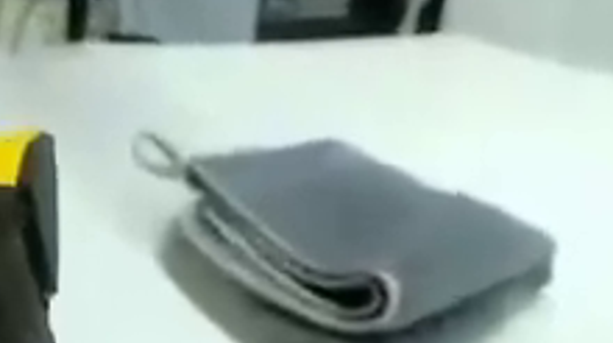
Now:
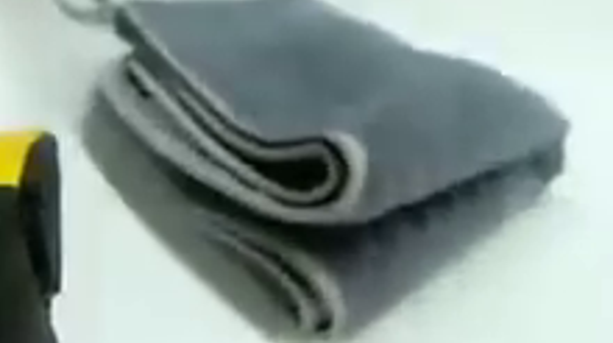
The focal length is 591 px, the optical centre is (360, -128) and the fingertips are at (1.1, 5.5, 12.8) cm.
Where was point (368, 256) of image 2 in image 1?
out of view
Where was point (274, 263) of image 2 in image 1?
out of view
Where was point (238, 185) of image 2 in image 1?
[300, 304]
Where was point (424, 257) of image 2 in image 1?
out of view
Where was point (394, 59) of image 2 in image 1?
[417, 199]
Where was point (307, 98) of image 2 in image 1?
[349, 232]
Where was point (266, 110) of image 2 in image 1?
[319, 247]
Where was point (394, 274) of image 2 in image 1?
out of view
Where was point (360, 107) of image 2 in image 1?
[393, 240]
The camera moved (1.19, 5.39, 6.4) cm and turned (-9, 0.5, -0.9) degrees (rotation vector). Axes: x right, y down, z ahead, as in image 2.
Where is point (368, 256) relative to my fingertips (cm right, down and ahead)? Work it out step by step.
Same point in image 1: out of view, so can't triangulate
Estimated depth ≈ 17.5 cm
Right of the camera ≈ 0.3 cm
Down from the camera ≈ 13.4 cm
Offset = (right, down, depth) − fingertips = (0.3, 13.4, 17.5) − (1.1, 5.5, 12.8) = (-0.8, 7.9, 4.7) cm
Between the fingers? no
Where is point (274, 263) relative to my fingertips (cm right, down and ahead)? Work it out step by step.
Same point in image 1: out of view, so can't triangulate
Estimated depth ≈ 16.5 cm
Right of the camera ≈ -2.9 cm
Down from the camera ≈ 13.1 cm
Offset = (right, down, depth) − fingertips = (-2.9, 13.1, 16.5) − (1.1, 5.5, 12.8) = (-4.0, 7.6, 3.7) cm
Between the fingers? no
